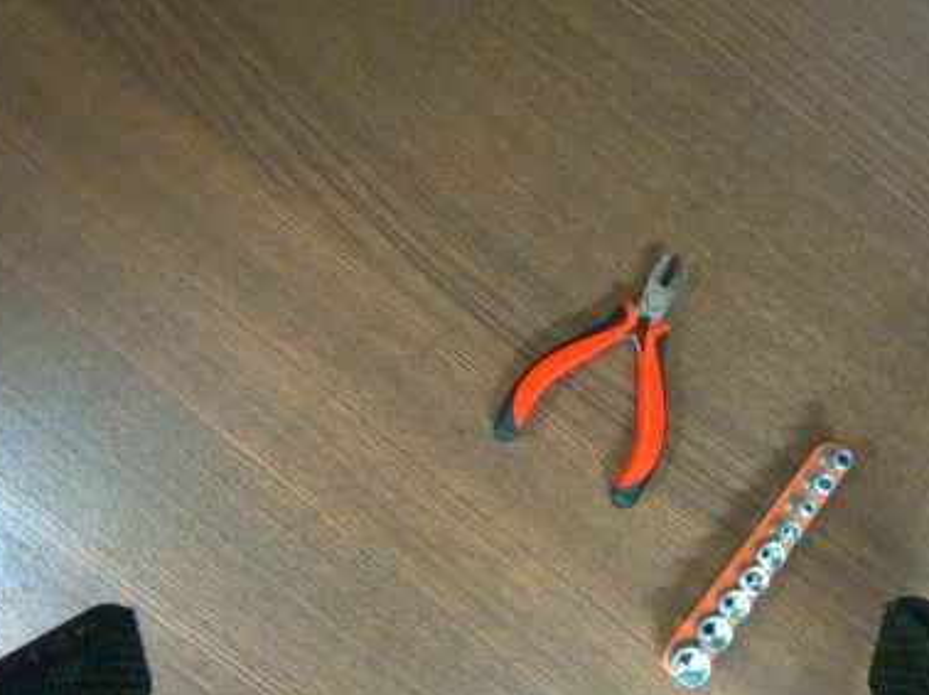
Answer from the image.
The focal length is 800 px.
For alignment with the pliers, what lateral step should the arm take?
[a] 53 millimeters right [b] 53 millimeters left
[a] 53 millimeters right
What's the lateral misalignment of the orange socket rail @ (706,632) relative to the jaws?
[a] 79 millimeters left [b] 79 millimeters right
[b] 79 millimeters right
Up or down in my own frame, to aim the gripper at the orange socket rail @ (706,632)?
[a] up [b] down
[b] down
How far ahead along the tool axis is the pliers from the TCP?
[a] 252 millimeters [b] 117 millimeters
[a] 252 millimeters
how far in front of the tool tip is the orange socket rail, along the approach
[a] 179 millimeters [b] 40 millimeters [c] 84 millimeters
[a] 179 millimeters
